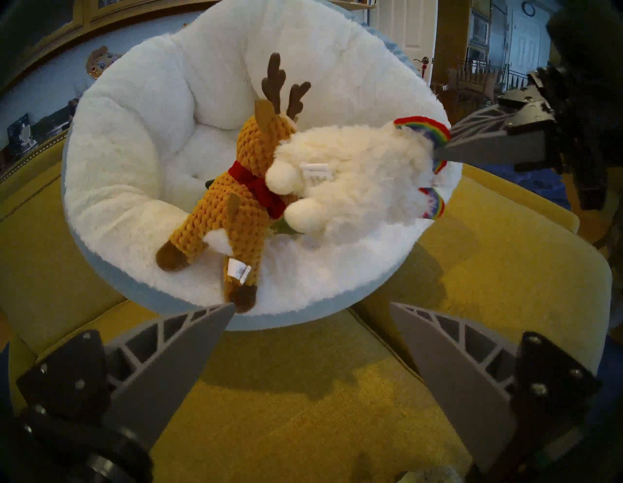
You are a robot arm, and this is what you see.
nearest to cam (point x=445, y=24|point x=171, y=356):
point x=171, y=356
viewer distance to point x=367, y=58:
257 millimeters
point x=367, y=58 to point x=337, y=309 dist:
301 millimeters
